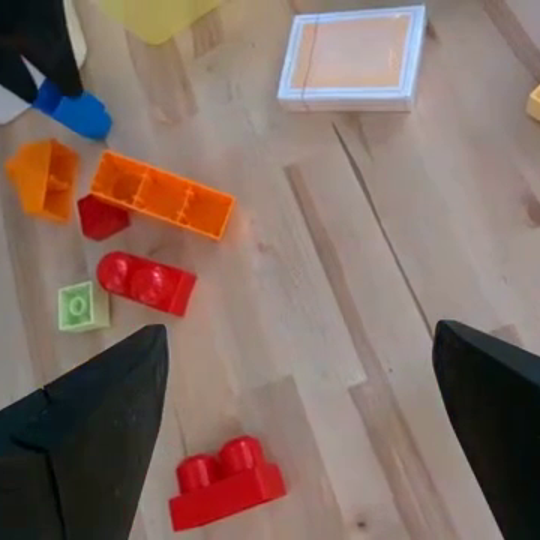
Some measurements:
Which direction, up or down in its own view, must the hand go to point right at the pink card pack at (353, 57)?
up
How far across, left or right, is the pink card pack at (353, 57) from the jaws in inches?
right: 1.9 in
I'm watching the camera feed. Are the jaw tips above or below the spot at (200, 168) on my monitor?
below
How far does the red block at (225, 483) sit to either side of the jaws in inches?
left: 1.3 in
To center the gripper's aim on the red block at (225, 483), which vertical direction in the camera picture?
down
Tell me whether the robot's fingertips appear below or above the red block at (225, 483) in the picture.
above
